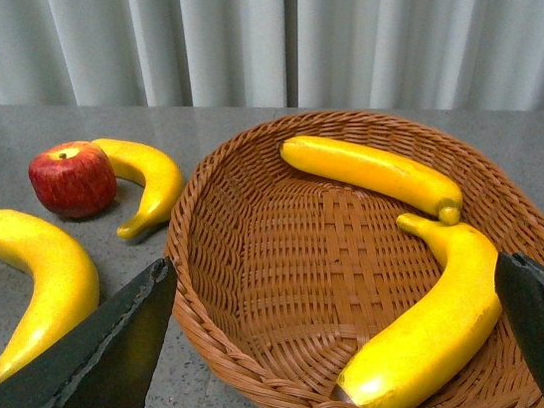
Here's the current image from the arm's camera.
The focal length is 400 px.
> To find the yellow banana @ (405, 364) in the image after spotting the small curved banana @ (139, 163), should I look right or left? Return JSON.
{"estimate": "right"}
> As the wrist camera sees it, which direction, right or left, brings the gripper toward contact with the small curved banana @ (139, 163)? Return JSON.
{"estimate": "left"}
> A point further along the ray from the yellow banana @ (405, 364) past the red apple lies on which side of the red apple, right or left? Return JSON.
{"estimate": "left"}
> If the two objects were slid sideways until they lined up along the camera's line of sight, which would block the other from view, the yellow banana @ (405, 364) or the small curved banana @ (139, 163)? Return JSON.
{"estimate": "the yellow banana"}
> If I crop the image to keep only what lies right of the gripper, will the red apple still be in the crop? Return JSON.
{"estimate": "no"}
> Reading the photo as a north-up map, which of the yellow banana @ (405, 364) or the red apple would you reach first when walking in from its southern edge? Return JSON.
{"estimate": "the yellow banana"}
